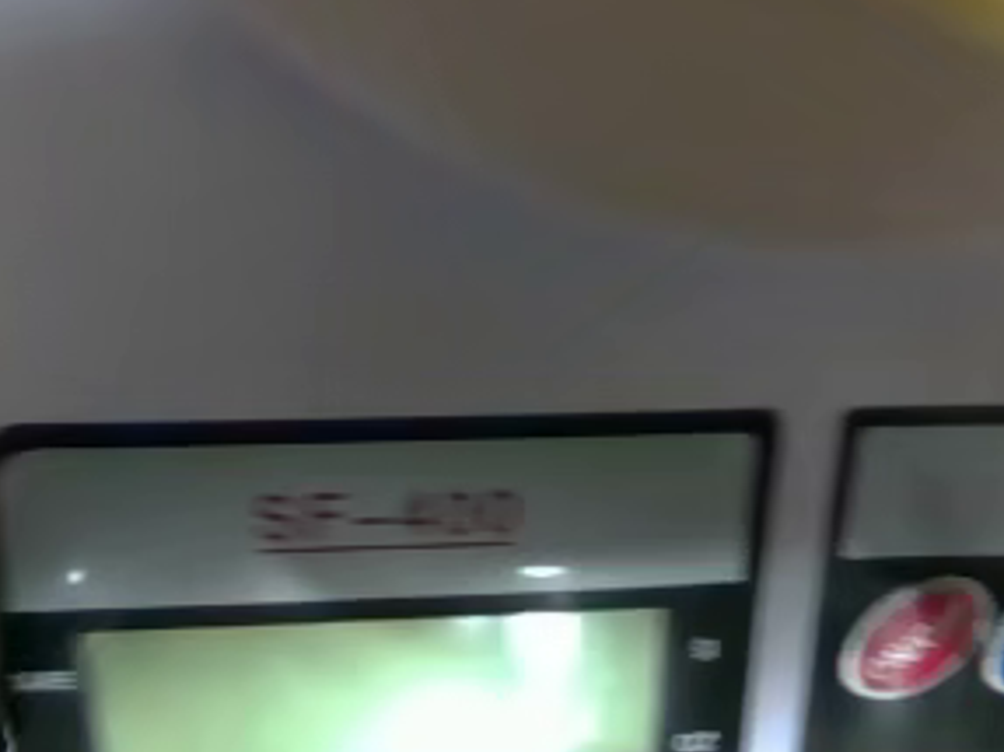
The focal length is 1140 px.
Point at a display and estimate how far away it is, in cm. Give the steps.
Pixel: (519, 694)
Opposite edges: (91, 721), (661, 701)
Apparent size = sqrt((661 - 91)**2 + (721 - 701)**2) = 570 px
Real size ~ 5.2 cm
Distance from the camera = focal length * real size / apparent size = 1140 * 5.2 / 570 = 10.4 cm
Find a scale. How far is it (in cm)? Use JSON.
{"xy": [536, 543], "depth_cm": 10.0}
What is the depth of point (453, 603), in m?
0.101
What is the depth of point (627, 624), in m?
0.104
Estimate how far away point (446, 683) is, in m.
0.104
